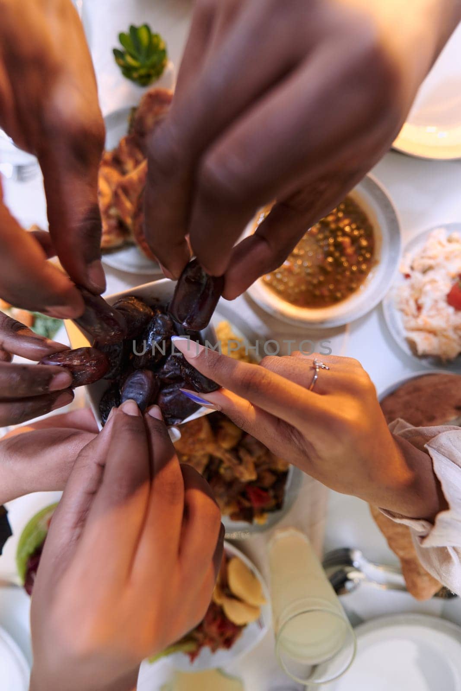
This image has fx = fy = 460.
Prompt: What is the depth value of the bowl of lentil soup at pixel (336, 262) (m)? Number only.
Response: 0.447

Prompt: Not the pixel distance, the real one: how far is the white bowl at pixel (370, 285) from the metal spoon at pixel (367, 572) (m)? Number only.
Response: 0.307

Prompt: Which has the larger depth value, the metal spoon at pixel (367, 572) or the drinking glass?
Response: metal spoon

Prompt: How do the white plate at pixel (128, 251) and the pile of dates compare, which is closer to the camera?
Response: pile of dates

Prompt: The white bowl at pixel (370, 285) or point (303, 120), farther from camera?
Response: white bowl at pixel (370, 285)

Prompt: How much distance separates the camera from point (223, 115) (m)? Number only.
Response: 0.195

